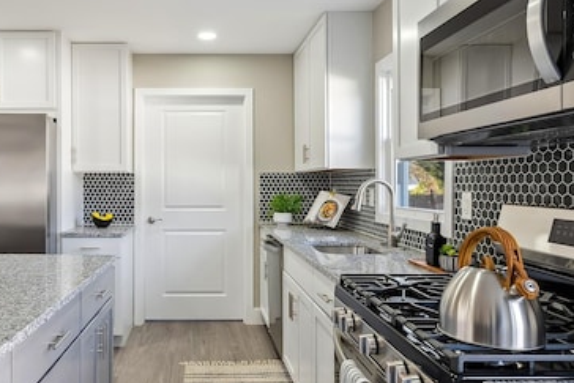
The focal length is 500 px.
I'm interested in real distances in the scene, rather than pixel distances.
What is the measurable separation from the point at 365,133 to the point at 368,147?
0.10m

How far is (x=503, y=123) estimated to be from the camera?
1.35 m

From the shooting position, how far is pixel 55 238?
3.51 metres

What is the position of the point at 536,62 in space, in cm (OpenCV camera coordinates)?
(53, -28, 118)

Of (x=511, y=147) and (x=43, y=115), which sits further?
(x=43, y=115)

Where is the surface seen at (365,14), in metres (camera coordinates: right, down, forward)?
(0.51, -1.21, 3.53)

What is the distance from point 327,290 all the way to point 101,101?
2.72 meters

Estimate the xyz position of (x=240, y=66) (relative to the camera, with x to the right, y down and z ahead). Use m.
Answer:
(-0.44, -1.12, 4.48)

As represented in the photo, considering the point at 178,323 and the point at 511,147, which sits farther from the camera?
the point at 178,323

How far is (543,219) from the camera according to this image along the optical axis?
1.72 meters

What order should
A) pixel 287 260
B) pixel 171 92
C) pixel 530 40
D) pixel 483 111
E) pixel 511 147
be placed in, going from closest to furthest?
pixel 530 40 < pixel 483 111 < pixel 511 147 < pixel 287 260 < pixel 171 92

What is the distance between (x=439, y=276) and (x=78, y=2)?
2.69m

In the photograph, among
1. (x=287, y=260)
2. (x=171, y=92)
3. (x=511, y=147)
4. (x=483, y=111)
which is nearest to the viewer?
(x=483, y=111)

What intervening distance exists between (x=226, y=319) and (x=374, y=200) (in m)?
1.86

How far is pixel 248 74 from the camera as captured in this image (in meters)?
4.49

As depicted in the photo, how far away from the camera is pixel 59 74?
3609 mm

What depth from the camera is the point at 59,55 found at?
359 cm

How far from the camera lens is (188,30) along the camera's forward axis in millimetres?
3730

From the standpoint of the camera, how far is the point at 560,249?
1.61m

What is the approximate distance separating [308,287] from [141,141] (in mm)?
2476

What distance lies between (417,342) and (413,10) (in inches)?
54.4

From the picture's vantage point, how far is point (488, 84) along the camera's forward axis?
143cm

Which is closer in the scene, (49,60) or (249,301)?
(49,60)
